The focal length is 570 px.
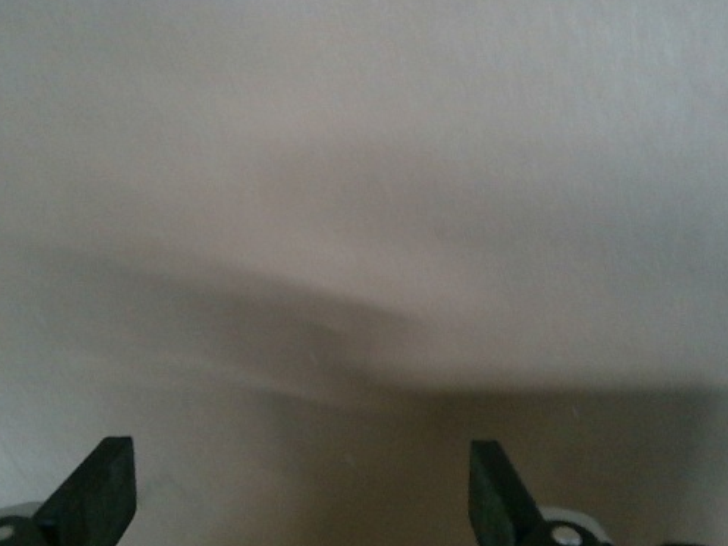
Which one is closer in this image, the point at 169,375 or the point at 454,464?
the point at 169,375

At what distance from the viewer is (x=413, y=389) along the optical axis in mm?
196

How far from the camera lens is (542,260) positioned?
17.8 cm

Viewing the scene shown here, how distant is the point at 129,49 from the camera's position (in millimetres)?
147

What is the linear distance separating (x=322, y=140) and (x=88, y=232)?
0.250 feet

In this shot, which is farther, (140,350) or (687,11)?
(140,350)

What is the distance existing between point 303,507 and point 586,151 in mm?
159

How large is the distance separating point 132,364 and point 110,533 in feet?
0.21

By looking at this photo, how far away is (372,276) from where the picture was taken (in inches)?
7.01

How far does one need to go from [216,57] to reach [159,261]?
2.51 inches

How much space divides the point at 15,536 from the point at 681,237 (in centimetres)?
18.7

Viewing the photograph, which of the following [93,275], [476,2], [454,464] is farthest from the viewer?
[454,464]

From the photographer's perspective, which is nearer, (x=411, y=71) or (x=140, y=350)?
(x=411, y=71)

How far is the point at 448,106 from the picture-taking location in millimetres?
158

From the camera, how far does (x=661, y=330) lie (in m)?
0.19

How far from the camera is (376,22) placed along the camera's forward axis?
0.15 metres

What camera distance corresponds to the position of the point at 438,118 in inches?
6.26

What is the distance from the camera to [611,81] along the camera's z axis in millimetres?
157

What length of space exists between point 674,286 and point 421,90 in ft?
0.34

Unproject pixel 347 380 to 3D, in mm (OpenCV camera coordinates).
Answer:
(-6, 36, 193)

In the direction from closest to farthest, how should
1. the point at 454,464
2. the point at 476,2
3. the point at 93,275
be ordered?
1. the point at 476,2
2. the point at 93,275
3. the point at 454,464

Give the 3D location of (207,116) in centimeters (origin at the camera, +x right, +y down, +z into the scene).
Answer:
(-4.4, -4.4, 15.6)

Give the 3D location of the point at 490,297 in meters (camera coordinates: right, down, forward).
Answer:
(0.040, 0.008, 0.183)
